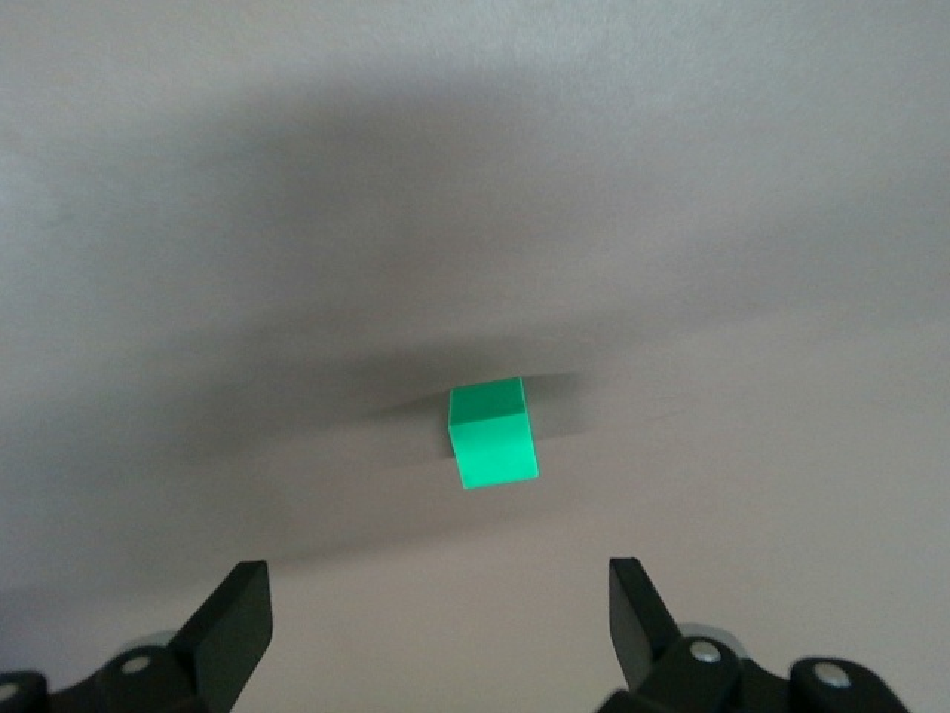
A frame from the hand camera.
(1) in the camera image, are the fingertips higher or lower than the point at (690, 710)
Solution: higher
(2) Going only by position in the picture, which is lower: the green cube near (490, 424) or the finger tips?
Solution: the finger tips
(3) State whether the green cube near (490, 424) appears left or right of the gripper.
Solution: right
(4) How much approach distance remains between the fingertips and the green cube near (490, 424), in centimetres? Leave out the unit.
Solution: 9.6
